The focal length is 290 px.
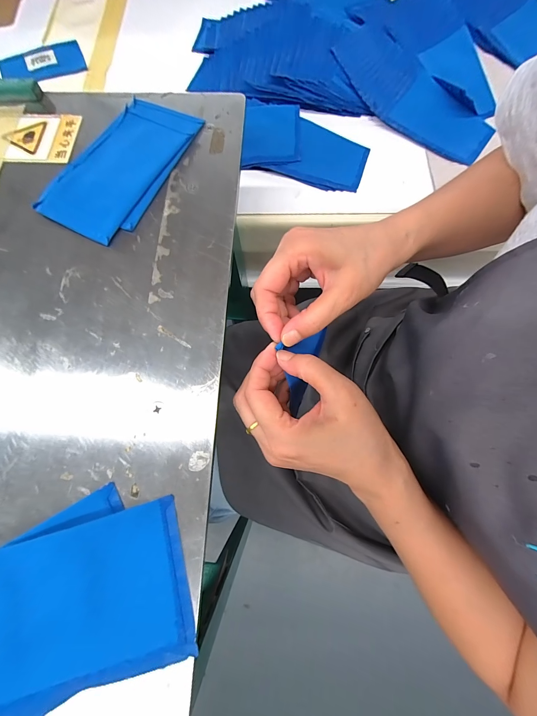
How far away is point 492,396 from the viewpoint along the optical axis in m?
0.169

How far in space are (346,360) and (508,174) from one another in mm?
250

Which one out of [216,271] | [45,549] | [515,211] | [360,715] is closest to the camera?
[45,549]

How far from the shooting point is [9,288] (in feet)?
0.749

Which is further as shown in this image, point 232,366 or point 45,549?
point 232,366

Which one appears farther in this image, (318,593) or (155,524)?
(318,593)

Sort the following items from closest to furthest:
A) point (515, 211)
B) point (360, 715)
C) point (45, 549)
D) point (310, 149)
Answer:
1. point (45, 549)
2. point (515, 211)
3. point (310, 149)
4. point (360, 715)

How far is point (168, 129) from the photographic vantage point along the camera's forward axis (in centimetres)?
26.9

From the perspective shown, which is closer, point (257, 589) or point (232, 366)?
point (232, 366)

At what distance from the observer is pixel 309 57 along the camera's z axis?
1.371 feet

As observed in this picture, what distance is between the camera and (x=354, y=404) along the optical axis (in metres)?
0.187

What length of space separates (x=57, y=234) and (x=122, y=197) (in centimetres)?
6.3

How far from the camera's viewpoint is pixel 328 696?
906 millimetres

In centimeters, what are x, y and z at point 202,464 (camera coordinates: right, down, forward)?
(-4.4, 7.1, 19.0)

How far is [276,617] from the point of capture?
919 mm

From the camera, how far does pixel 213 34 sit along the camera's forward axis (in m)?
0.501

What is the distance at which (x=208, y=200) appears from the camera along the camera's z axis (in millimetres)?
251

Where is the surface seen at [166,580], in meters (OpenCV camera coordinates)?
(-0.061, 0.134, 0.171)

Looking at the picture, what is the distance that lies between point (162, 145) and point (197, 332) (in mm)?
189

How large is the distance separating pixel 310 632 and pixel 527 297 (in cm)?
119.7

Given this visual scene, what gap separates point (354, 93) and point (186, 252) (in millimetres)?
420

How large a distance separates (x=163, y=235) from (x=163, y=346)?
10.0cm

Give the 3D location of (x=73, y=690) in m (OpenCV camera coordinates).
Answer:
(-0.105, 0.180, 0.154)
